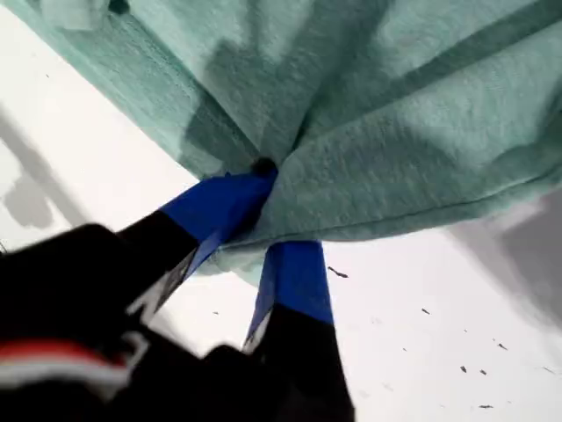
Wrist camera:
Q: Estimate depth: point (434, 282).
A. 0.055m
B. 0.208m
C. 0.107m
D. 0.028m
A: B.
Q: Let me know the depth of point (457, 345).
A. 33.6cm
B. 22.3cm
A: B.
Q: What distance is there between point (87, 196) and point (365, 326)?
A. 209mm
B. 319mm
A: A.
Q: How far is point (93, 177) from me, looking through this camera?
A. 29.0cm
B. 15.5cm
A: A.
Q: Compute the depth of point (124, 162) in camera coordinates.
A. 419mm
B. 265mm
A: B.
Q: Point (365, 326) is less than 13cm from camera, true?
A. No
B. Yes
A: A.
